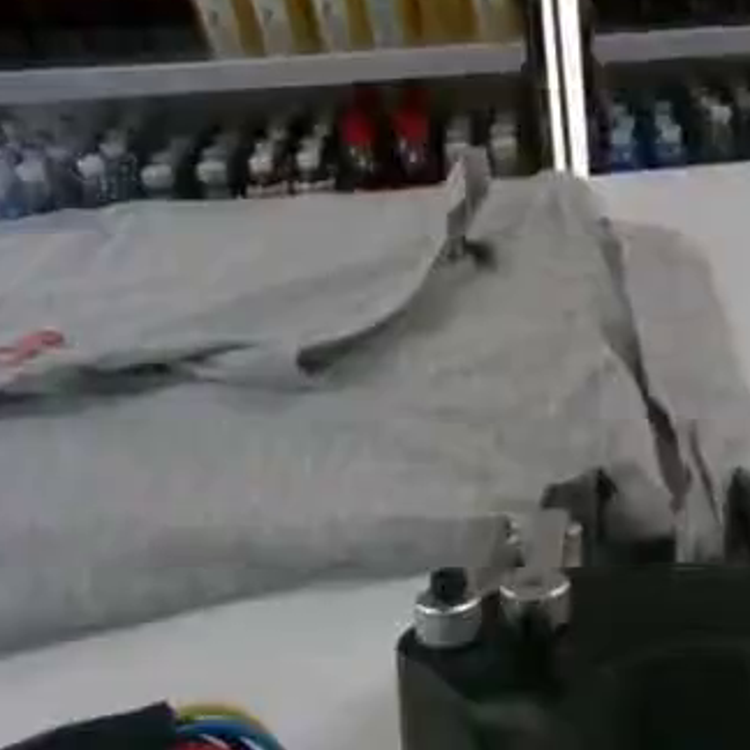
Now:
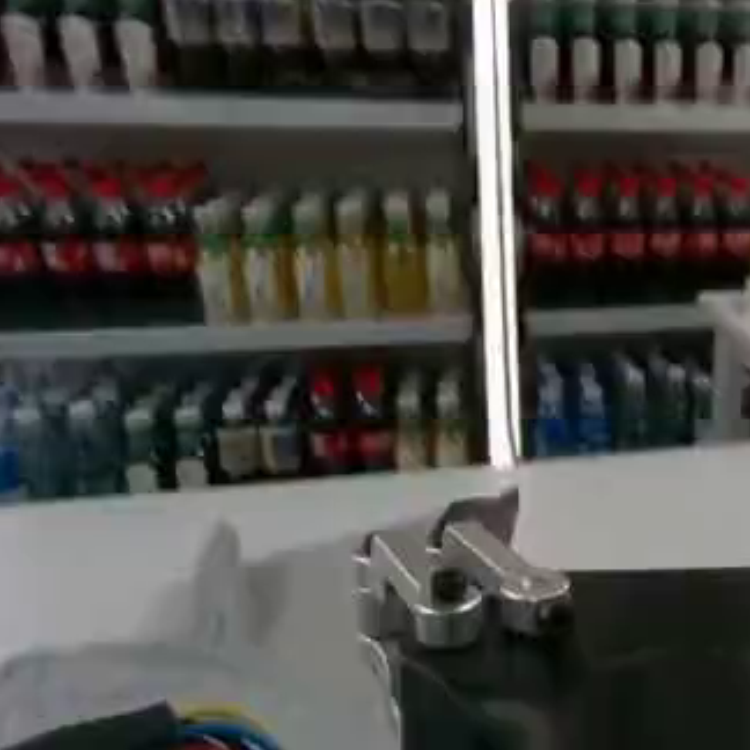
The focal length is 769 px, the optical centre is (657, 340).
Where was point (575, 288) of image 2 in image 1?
[650, 1]
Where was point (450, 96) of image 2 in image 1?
out of view
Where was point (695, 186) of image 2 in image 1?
out of view
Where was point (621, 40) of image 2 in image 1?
out of view
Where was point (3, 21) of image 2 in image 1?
out of view
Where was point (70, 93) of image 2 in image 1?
out of view
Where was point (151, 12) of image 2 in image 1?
out of view
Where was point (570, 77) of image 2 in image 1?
out of view
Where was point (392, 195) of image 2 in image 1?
out of view
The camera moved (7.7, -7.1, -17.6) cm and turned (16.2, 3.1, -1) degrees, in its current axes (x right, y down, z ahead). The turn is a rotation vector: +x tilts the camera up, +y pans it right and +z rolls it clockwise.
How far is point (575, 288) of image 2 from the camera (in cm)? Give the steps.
Same point in image 1: (650, 1)
Lens distortion: small
With the camera's turn undone = (650, 1) rotated by (-16.2, -3.1, 1) degrees = (614, 237)
Disparity in y = 237 - 288 = -51 px
Pixels from centre = 237 - 340 = -103 px
Depth = (focal length * move down - pixels from centre * move ahead) / disparity = (769 * (-7.1) - (-103) * (-17.6)) / (-51) = (-5459.9 - 1812.8) / (-51) = -7272.7 / (-51) = 142.6 cm
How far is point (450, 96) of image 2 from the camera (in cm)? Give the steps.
Same point in image 1: out of view, so can't triangulate
Depth by eye ~ 129.7 cm
